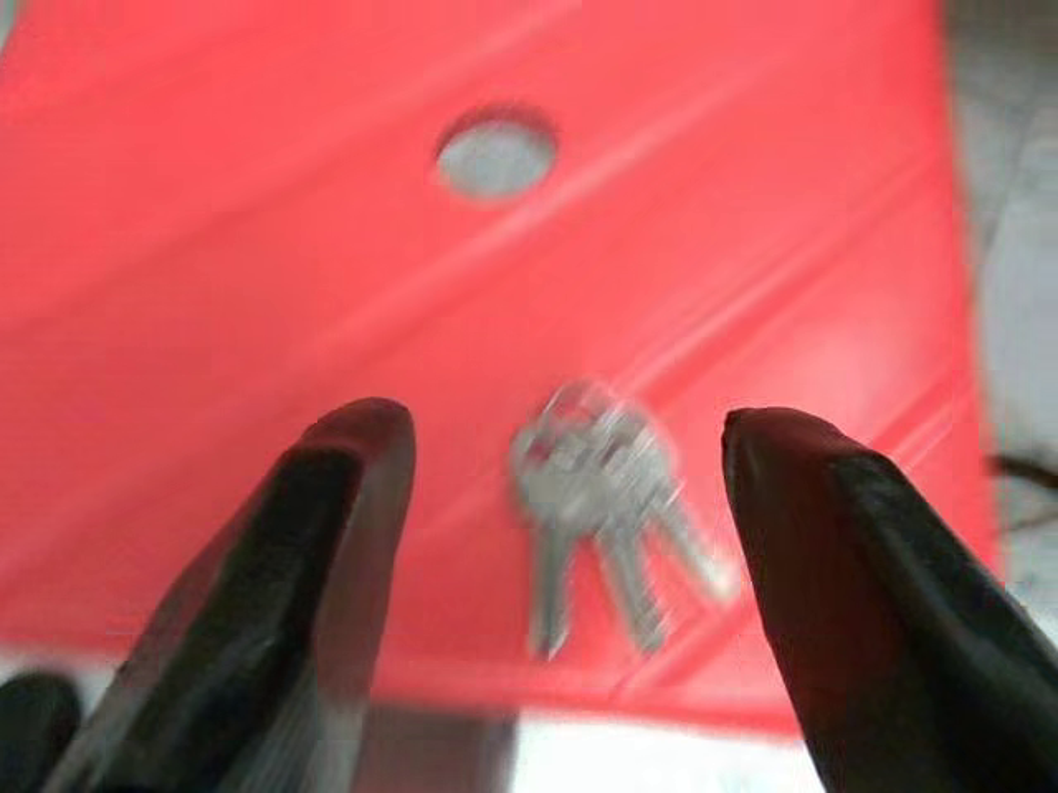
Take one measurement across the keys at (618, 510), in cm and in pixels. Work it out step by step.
True span ≈ 5.5 cm
Edge pixels: (604, 390), (636, 647)
Span in pixels = √((636 − 604)² + (647 − 390)²) = 259 px
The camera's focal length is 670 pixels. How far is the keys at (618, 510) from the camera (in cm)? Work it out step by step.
Distance from the camera = focal length × true span / span in pixels = 670 × 5.5 / 259 = 14.2 cm
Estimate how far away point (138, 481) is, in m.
0.144
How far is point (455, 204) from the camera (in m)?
0.169
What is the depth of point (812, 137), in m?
0.177
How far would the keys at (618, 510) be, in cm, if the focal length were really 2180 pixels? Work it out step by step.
Distance from the camera = focal length × true span / span in pixels = 2180 × 5.5 / 259 = 46.3 cm
